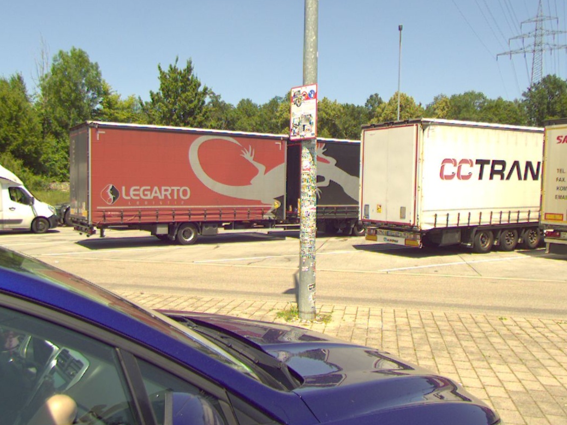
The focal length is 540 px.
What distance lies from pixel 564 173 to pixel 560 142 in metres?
0.90

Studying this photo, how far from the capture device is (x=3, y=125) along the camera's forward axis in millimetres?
35048

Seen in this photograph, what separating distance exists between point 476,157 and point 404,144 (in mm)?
2849

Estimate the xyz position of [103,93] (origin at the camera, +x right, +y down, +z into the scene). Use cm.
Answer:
(-1405, -888, 4077)

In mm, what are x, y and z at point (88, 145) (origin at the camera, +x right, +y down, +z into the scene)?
(-6293, -2059, 16771)

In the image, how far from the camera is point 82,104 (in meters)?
39.2

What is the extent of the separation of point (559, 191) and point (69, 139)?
1589 centimetres

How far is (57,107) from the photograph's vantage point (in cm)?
3890

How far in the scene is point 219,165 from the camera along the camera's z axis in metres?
19.6

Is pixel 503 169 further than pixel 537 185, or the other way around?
pixel 503 169

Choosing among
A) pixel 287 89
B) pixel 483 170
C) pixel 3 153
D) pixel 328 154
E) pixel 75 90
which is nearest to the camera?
pixel 287 89

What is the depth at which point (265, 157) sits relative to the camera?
20670mm

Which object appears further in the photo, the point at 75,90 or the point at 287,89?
the point at 75,90

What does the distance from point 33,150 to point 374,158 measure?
28.1 meters

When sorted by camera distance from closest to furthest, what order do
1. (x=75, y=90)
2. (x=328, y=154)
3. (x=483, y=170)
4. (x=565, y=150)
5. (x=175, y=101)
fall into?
(x=565, y=150), (x=483, y=170), (x=328, y=154), (x=75, y=90), (x=175, y=101)

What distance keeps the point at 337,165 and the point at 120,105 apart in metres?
25.9

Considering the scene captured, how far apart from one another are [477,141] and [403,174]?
2.97 meters

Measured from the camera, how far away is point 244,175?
797 inches

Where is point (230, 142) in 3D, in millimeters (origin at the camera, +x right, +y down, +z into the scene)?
(-2023, -2500, 19809)

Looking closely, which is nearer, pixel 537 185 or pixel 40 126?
pixel 537 185

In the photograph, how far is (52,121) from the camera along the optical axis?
40233 mm

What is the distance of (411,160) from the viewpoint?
52.3 ft

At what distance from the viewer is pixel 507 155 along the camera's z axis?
18647 millimetres
